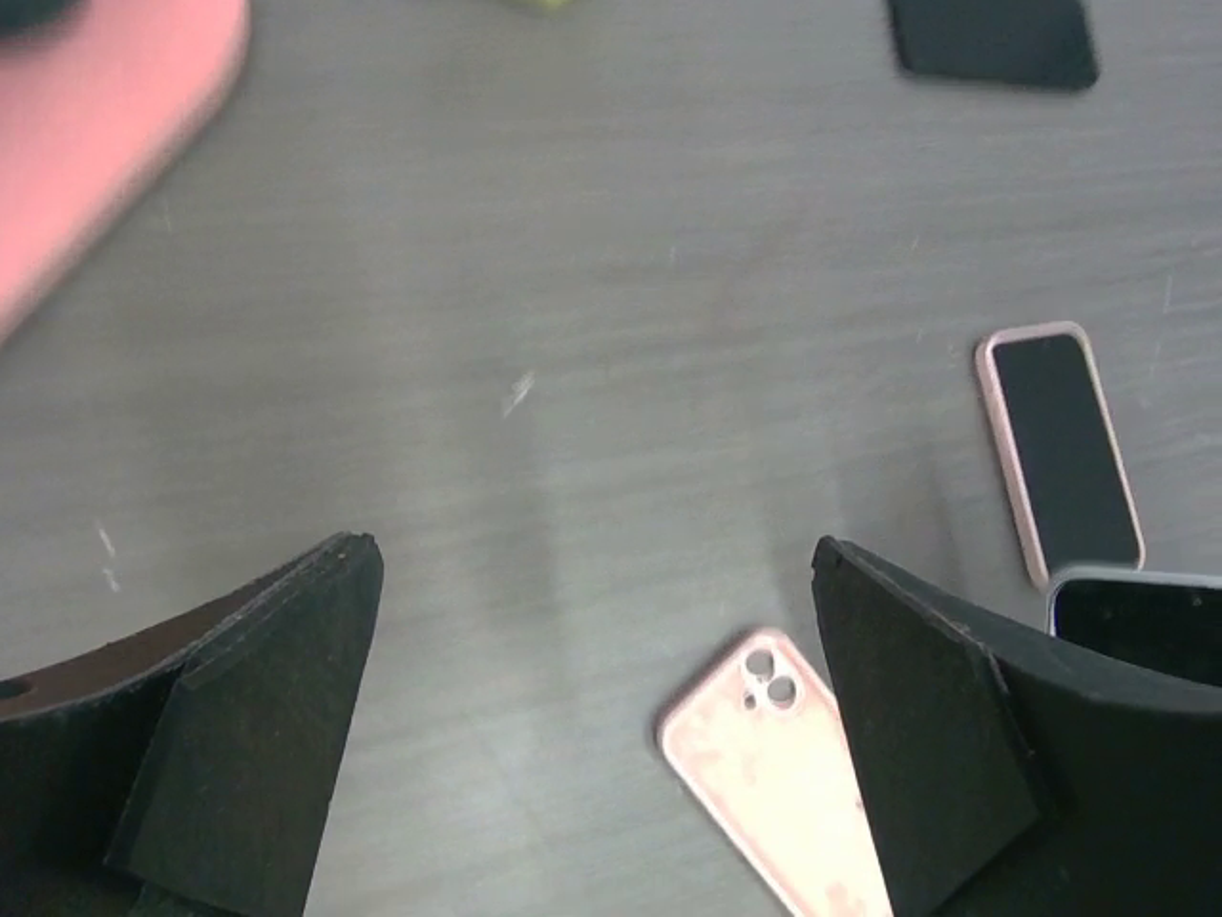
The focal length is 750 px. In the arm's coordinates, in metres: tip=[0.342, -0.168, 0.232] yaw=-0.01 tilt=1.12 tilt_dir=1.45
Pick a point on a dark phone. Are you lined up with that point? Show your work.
Dark phone: at (1072, 497)
Spot straight below the gripper: (492, 601)
Offset right in the image ≈ 0.328 m
Offset up in the image ≈ 0.061 m
Image right, in the arm's axes = (cos(yaw), sin(yaw)) = (cos(-0.01), sin(-0.01)) = (1.000, -0.010)
Image up, in the arm's axes = (-sin(yaw), cos(yaw)) = (0.010, 1.000)
Move = offset right * image right + offset up * image up = 0.328 * (1.000, -0.010) + 0.061 * (0.010, 1.000) = (0.329, 0.058) m
Goal = tip + move = (0.342, -0.168) + (0.329, 0.058) = (0.671, -0.110) m
Distance to move = sqrt(0.329^2 + 0.058^2) = 0.334 m
Lined up (within 0.02 m)? 0.334 >= 0.02, so no
